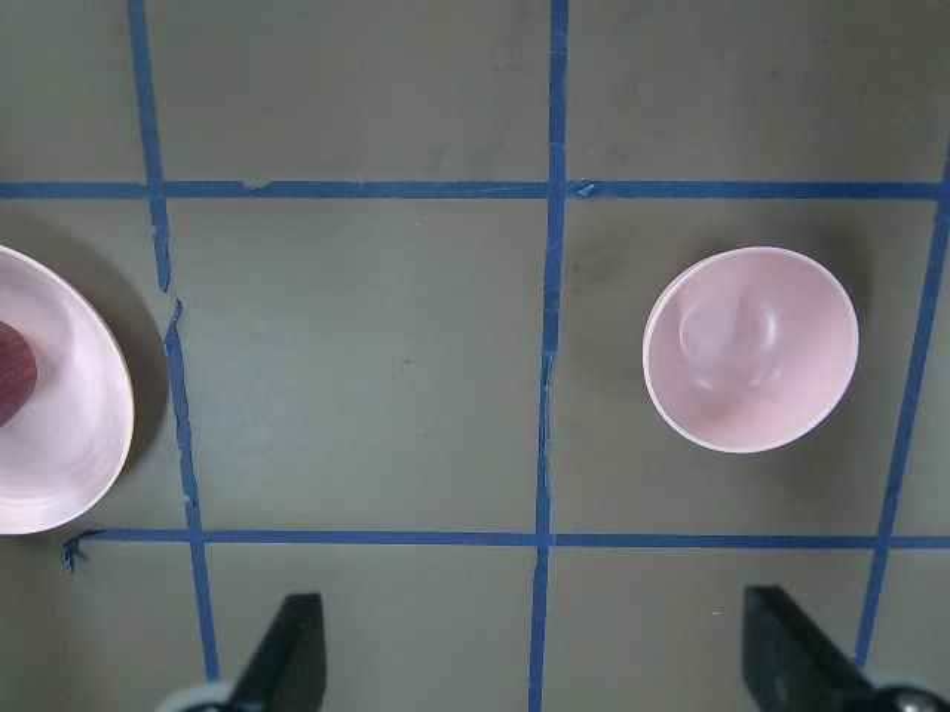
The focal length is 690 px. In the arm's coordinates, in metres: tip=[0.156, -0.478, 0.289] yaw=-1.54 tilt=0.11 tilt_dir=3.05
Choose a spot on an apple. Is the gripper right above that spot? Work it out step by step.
Apple: pixel (18, 364)
Going straight down, the gripper lands at: (505, 355)
Error right in the image ~ -0.295 m
Error up in the image ~ 0.007 m
Image right, in the arm's axes = (cos(yaw), sin(yaw)) = (cos(-1.54), sin(-1.54)) = (0.031, -1.000)
Image up, in the arm's axes = (-sin(yaw), cos(yaw)) = (1.000, 0.031)
Move = error right * image right + error up * image up = -0.295 * (0.031, -1.000) + 0.007 * (1.000, 0.031) = (-0.002, 0.295) m
New position = tip + move = (0.156, -0.478) + (-0.002, 0.295) = (0.154, -0.183) m
Distance to move = sqrt((-0.002)**2 + 0.295**2) = 0.295 m
Lined up (within 0.02 m)? 0.295 >= 0.02, so no
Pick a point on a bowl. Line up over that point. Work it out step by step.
Bowl: pixel (64, 444)
Going straight down, the gripper lands at: (505, 355)
Error right in the image ~ -0.293 m
Error up in the image ~ -0.054 m
Image right, in the arm's axes = (cos(yaw), sin(yaw)) = (cos(-1.54), sin(-1.54)) = (0.031, -1.000)
Image up, in the arm's axes = (-sin(yaw), cos(yaw)) = (1.000, 0.031)
Move = error right * image right + error up * image up = -0.293 * (0.031, -1.000) + (-0.054) * (1.000, 0.031) = (-0.063, 0.291) m
New position = tip + move = (0.156, -0.478) + (-0.063, 0.291) = (0.093, -0.187) m
Distance to move = sqrt((-0.063)**2 + 0.291**2) = 0.298 m
Already lined up (within 0.02 m)? 0.298 >= 0.02, so no
